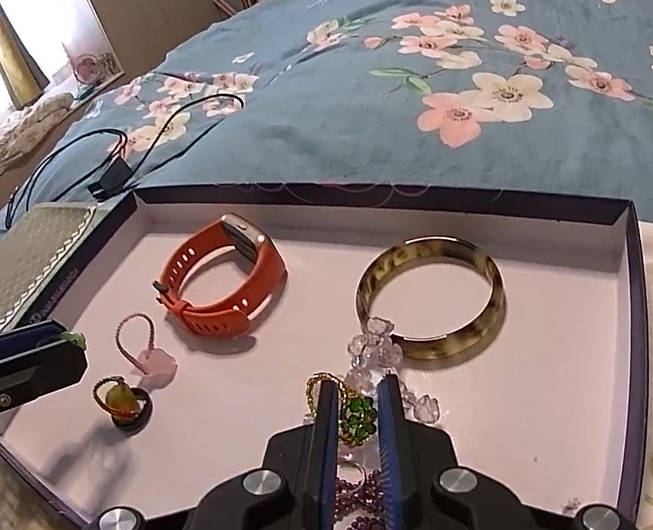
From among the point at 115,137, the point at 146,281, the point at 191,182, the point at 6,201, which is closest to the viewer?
the point at 146,281

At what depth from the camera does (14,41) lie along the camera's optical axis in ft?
5.944

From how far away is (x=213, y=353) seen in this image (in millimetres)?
211

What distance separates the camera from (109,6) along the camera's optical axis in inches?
77.67

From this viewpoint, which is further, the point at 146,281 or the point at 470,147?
the point at 470,147

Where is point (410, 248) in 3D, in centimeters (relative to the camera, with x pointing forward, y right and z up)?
(21.0, 3.8, 0.7)

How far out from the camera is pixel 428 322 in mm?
187

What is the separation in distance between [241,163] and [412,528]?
443 millimetres

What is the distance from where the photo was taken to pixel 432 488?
7.6 centimetres

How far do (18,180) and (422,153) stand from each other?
205.7 centimetres

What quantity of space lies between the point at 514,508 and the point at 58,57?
9.525ft

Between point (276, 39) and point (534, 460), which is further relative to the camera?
point (276, 39)

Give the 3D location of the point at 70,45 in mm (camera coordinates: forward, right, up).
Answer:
(2163, -1484, 1264)

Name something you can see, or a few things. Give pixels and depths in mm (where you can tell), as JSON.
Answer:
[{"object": "tortoiseshell bangle", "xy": [429, 301]}, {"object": "shallow white tray", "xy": [577, 362], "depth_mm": 153}, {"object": "dark ring", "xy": [121, 402]}, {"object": "orange watch", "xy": [224, 278]}]

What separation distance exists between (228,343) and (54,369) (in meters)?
0.083

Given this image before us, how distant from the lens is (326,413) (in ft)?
0.341

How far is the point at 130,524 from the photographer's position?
0.065 metres

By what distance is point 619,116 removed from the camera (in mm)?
374
